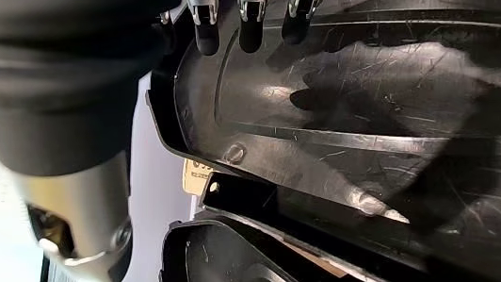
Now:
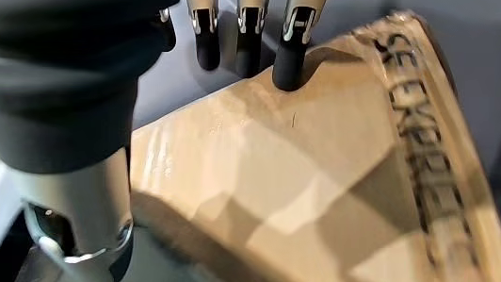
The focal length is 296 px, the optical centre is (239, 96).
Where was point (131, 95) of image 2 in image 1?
on the gripper
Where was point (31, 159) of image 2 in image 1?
on the gripper
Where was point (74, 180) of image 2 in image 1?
on the gripper
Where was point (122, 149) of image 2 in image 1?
on the gripper
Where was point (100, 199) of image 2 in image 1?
on the gripper
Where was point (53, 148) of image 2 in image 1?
on the gripper
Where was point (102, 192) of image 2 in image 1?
on the gripper
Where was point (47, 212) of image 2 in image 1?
on the gripper
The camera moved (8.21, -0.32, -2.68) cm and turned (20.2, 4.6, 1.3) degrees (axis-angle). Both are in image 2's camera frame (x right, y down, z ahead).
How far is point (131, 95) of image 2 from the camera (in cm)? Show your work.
Match in image 1: it moves with the camera, so can't triangulate
Estimated depth ≈ 6.5 cm
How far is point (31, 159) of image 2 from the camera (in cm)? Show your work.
Match in image 1: it moves with the camera, so can't triangulate
Estimated depth ≈ 6.0 cm
